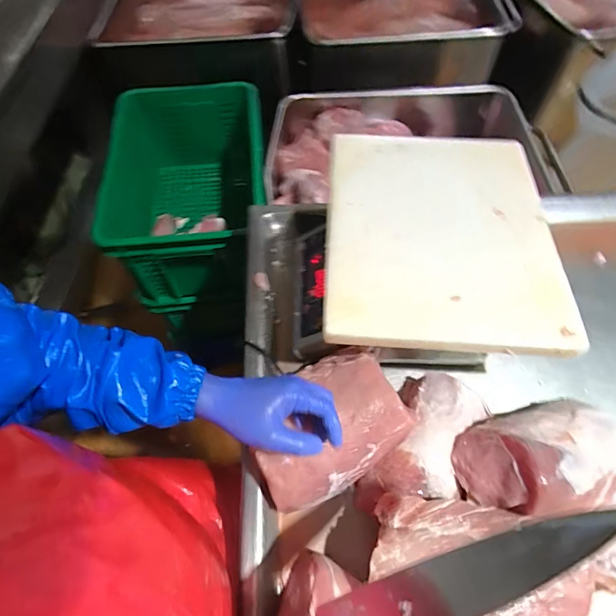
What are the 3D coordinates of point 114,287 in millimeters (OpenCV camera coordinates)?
(-796, -84, 1613)

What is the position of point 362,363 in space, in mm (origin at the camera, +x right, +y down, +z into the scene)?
(70, 71, 500)

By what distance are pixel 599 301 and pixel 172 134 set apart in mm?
1107

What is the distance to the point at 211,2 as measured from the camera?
1.363 metres

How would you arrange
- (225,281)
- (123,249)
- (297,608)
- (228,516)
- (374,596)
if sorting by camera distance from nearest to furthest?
1. (374,596)
2. (297,608)
3. (228,516)
4. (123,249)
5. (225,281)

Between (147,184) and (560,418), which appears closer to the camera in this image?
(560,418)

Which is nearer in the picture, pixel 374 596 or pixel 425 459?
pixel 374 596

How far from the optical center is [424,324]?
459 millimetres

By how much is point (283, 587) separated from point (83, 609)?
328mm

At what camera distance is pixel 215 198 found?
4.018 feet

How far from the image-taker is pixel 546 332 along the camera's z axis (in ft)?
1.490

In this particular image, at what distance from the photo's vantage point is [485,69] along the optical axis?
132.1cm

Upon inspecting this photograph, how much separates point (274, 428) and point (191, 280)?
657 millimetres

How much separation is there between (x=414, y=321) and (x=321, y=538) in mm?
288

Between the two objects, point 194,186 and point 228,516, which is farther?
point 194,186

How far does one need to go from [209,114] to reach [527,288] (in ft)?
3.120

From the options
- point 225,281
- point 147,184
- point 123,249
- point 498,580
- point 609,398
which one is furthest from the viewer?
point 147,184

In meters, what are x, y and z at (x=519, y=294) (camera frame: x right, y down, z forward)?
(0.262, -0.017, 0.485)

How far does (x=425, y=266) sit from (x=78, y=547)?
0.450 metres

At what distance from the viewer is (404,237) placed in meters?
0.539

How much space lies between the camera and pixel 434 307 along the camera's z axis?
0.473m

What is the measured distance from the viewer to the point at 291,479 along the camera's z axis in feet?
1.466

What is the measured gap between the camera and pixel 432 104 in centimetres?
116.6
